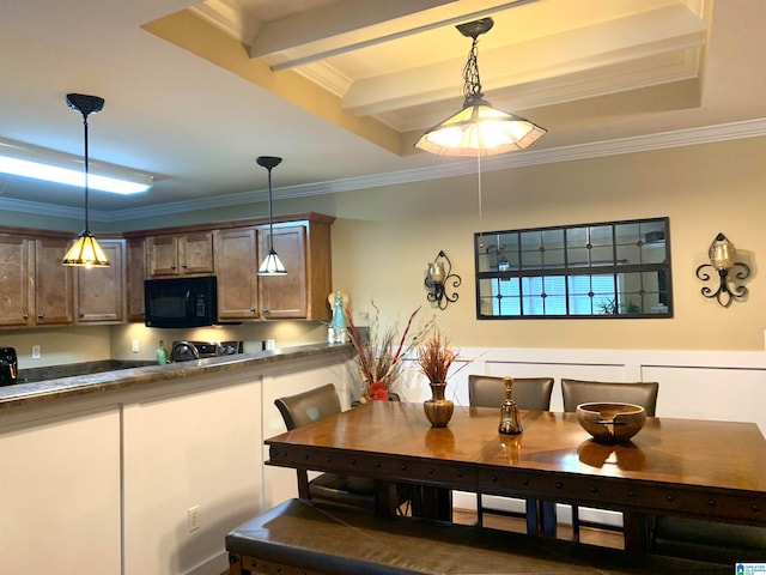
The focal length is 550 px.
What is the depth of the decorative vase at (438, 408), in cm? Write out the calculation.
Edge pixels: (438, 383), (438, 428)
Actual span ~ 20.0 cm
Span in pixels = 428 - 383 = 45 px
Depth = focal length * actual span / span in pixels = 550 * 20.0 / 45 = 244.4 cm
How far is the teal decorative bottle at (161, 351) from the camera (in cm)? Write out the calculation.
Edge pixels: (160, 339), (162, 365)
Actual span ~ 23.3 cm
Span in pixels = sqrt((162 - 160)**2 + (365 - 339)**2) = 26 px
Depth = focal length * actual span / span in pixels = 550 * 23.3 / 26 = 492.9 cm
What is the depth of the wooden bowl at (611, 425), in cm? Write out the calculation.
Edge pixels: (575, 416), (647, 416)
Actual span ~ 26.9 cm
Span in pixels = 647 - 575 = 72 px
Depth = focal length * actual span / span in pixels = 550 * 26.9 / 72 = 205.5 cm
